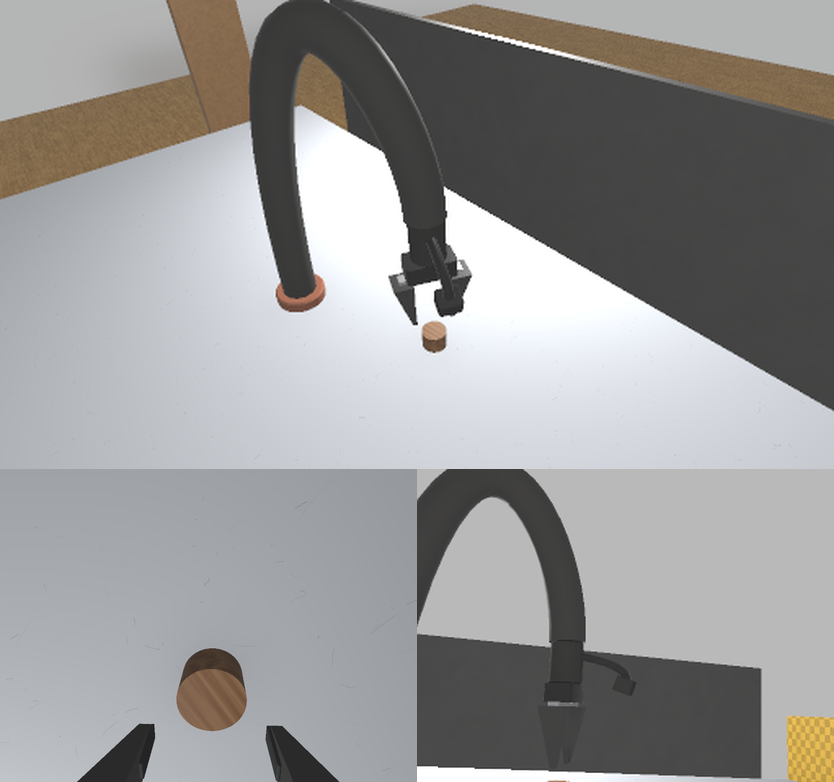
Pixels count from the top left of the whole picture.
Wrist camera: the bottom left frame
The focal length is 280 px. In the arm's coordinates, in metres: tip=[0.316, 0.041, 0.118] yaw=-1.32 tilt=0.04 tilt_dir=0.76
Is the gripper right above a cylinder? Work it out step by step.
Cylinder: pixel (212, 691)
Where the gripper would land: (211, 703)
Offset right in the image ≈ 0.000 m
Offset up in the image ≈ 0.008 m
Image right, in the arm's axes = (cos(yaw), sin(yaw)) = (cos(-1.32), sin(-1.32)) = (0.248, -0.969)
Image up, in the arm's axes = (-sin(yaw), cos(yaw)) = (0.969, 0.248)
Move = offset right × image right + offset up × image up = 0.000 × (0.248, -0.969) + 0.008 × (0.969, 0.248) = (0.008, 0.002) m
Target = tip + move = (0.316, 0.041) + (0.008, 0.002) = (0.324, 0.043) m
Length of the move = √(0.008² + 0.002²) = 0.008 m
Lined up (within 0.02 m)? 0.008 < 0.02, so yes
